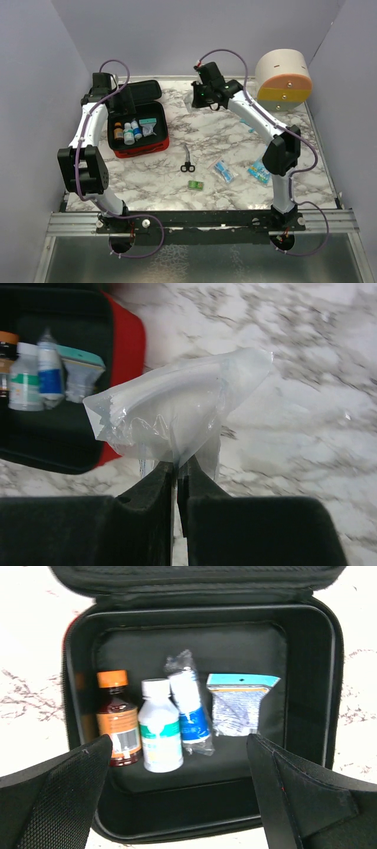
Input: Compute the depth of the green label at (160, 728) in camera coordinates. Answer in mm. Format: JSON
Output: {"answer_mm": 243}
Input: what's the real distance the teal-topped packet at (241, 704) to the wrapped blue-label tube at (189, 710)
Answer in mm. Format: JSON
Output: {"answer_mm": 61}
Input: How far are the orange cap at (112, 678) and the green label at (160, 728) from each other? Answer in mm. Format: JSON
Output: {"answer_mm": 70}
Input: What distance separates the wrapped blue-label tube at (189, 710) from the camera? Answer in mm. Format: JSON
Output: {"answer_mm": 255}
